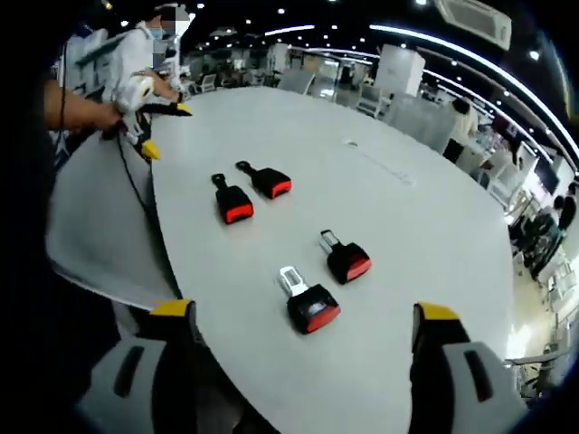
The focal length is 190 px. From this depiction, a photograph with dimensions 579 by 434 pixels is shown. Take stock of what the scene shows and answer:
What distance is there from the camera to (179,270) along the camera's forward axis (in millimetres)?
216

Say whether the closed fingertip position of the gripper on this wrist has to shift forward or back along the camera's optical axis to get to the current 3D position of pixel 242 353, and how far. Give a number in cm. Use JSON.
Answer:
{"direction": "forward", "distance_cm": 3.8}

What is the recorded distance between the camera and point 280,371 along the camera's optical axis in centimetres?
15.5

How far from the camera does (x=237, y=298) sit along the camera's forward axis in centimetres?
20.8

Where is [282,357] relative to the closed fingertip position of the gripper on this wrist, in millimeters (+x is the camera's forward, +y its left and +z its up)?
(42, 18, -83)

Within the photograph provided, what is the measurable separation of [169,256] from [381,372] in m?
0.317

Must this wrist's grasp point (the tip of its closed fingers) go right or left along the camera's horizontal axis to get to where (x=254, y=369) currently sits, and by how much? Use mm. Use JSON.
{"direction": "left", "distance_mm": 47}

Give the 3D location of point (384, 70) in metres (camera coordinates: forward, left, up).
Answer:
(2.737, -1.830, 3.136)

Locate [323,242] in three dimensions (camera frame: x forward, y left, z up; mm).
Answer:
(288, -42, -32)

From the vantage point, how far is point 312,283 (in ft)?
0.781

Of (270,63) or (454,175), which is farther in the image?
(270,63)

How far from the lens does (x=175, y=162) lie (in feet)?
1.318

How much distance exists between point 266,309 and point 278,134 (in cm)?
54.7

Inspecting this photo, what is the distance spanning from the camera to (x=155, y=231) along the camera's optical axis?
0.890 ft

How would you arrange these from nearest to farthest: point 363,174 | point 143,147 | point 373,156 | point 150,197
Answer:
1. point 143,147
2. point 150,197
3. point 363,174
4. point 373,156

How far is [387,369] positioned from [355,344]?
0.189 feet

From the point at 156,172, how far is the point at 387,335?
1.821 feet

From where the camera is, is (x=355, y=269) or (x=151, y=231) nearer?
(x=355, y=269)

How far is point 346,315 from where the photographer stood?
211mm

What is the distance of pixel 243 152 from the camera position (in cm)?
46.3

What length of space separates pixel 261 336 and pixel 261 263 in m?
0.098

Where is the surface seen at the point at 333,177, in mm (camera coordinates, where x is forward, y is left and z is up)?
(428, -86, 102)

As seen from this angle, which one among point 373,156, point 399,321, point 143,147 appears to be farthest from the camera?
point 373,156

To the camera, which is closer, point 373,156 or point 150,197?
point 150,197

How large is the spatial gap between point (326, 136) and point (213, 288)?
2.008 feet

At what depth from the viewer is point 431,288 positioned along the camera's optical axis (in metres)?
0.246

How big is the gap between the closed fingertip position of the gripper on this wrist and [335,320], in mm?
106
